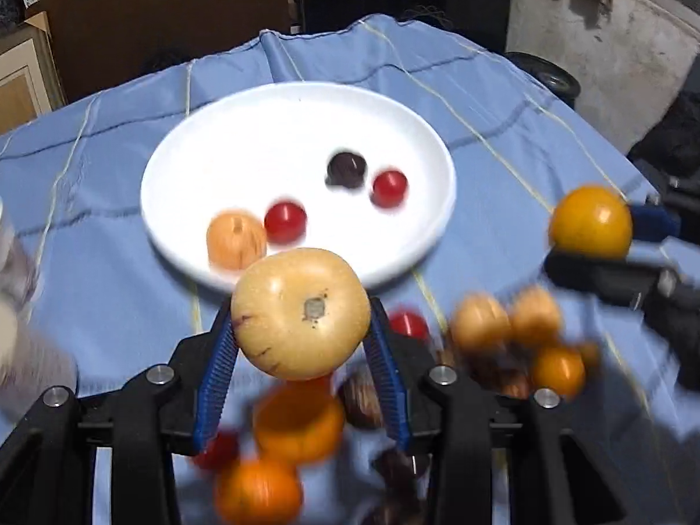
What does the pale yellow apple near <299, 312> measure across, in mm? Around 41 millimetres.
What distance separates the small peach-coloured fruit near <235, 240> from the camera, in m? Around 0.229 metres.
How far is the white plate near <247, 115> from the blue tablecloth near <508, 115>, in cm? Around 30.7 centimetres.
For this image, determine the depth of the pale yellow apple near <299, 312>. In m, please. Around 0.096 metres.
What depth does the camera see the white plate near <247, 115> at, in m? Around 0.358 metres.
